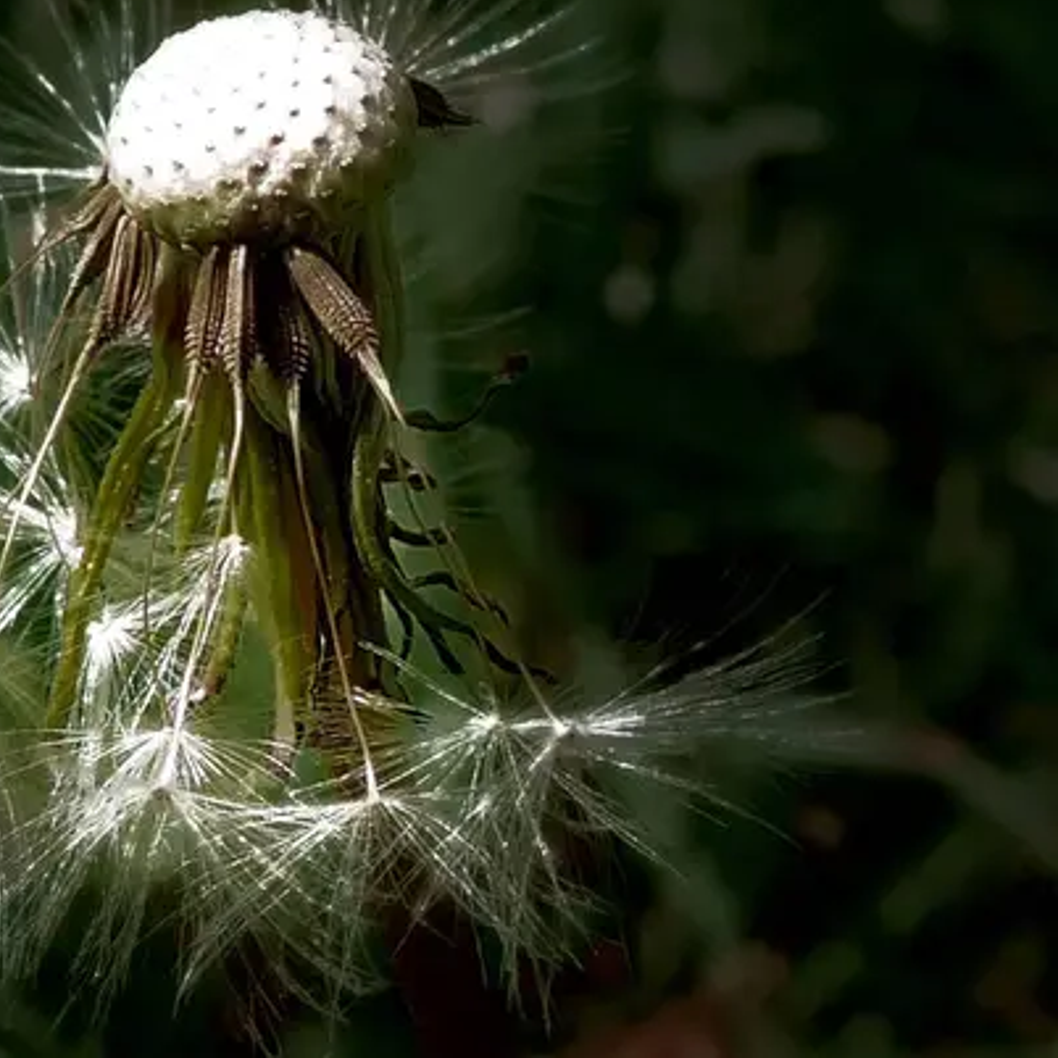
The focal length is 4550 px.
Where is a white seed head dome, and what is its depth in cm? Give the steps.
Pixel: (259, 130)
Edge pixels: (106, 164), (411, 93)
Apparent span = √((411 - 106)² + (164 - 93)²) = 313 px
Real span ≈ 1.3 cm
Depth = focal length · real span / apparent span = 4550 · 1.3 / 313 = 18.9 cm
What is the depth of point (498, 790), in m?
0.188
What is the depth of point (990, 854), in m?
0.242
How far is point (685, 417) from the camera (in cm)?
24.7
